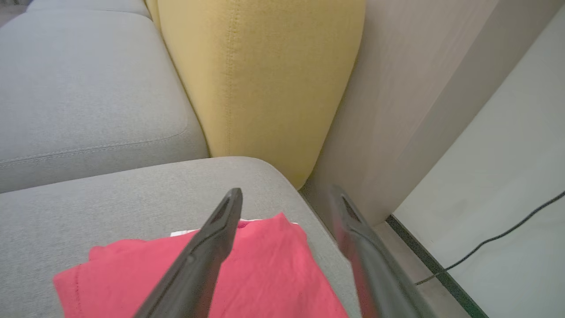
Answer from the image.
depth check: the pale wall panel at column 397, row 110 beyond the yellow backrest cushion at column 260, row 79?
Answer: Yes
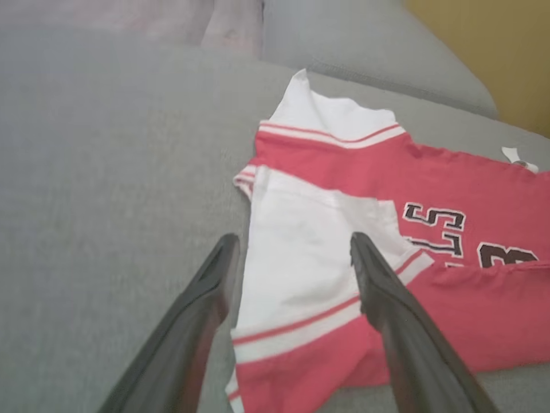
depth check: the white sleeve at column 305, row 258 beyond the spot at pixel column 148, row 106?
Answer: No
